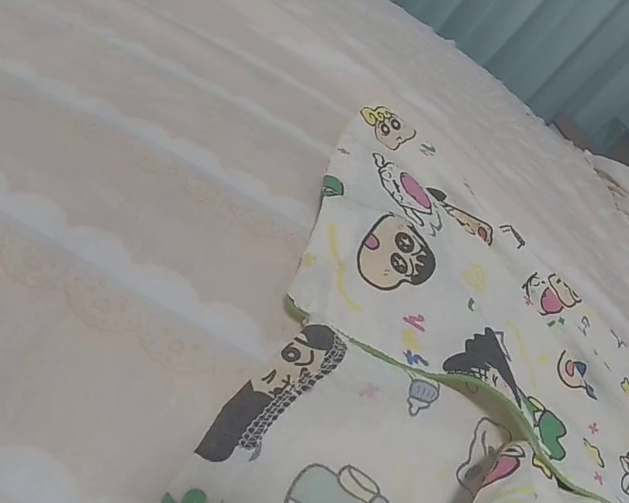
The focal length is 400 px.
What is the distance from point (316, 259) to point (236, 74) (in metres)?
0.170

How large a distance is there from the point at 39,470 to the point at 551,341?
0.921ft

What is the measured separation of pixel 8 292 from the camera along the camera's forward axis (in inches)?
4.21

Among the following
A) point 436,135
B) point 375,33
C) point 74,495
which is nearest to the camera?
point 74,495

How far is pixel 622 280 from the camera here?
494 mm

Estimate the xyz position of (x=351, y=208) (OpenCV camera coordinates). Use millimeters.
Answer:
(19, -22, 204)

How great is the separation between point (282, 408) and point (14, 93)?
193 millimetres

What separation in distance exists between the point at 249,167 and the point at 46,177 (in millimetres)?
97

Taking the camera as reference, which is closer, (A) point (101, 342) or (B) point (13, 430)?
(B) point (13, 430)

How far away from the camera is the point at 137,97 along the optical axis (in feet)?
0.667

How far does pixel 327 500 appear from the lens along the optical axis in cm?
11.1

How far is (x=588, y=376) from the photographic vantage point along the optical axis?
9.61 inches

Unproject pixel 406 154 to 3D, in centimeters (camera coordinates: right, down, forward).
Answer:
(6.9, -7.5, 30.5)

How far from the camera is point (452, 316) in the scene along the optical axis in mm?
189

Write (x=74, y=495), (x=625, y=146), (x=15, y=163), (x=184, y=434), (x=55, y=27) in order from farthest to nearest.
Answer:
1. (x=625, y=146)
2. (x=55, y=27)
3. (x=15, y=163)
4. (x=184, y=434)
5. (x=74, y=495)

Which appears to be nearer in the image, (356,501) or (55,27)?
(356,501)

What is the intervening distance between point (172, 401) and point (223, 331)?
3.2 centimetres

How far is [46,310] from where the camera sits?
0.362 ft

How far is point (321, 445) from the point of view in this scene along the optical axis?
0.399 ft

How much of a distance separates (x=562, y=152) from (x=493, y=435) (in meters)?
0.922

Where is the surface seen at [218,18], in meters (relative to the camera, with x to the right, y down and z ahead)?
(-0.081, -0.207, 0.330)

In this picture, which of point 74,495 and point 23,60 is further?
point 23,60

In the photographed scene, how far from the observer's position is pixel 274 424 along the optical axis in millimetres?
121
